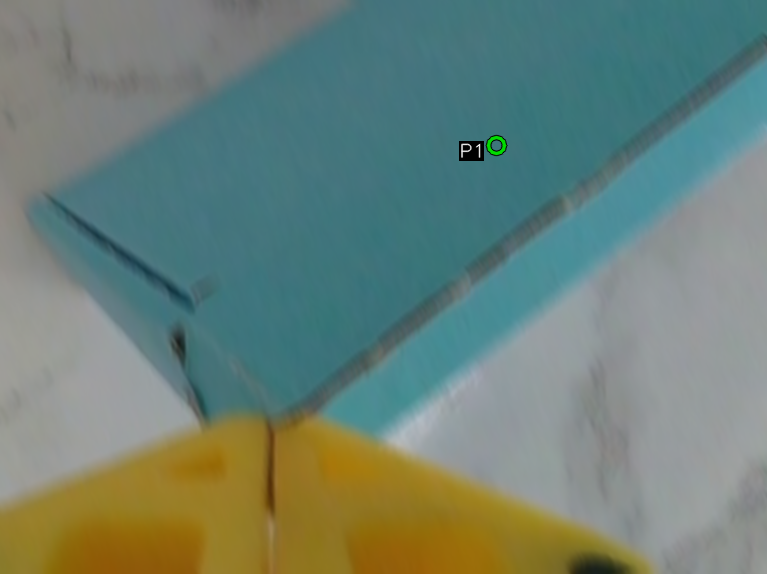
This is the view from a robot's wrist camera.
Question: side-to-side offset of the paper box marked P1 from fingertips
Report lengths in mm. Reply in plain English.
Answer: I'd say 32 mm to the right.

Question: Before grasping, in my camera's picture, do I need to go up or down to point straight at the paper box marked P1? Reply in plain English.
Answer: Up from the camera's view.

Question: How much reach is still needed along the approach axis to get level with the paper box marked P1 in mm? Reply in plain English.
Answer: 47 mm along the approach axis.

